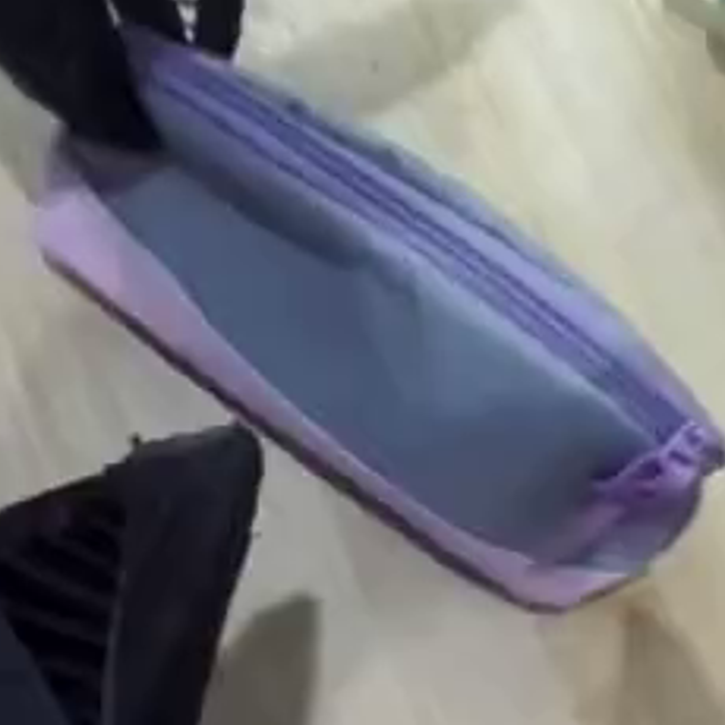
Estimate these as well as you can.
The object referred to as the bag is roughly 0.182 m long.
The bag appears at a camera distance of 0.314 m.
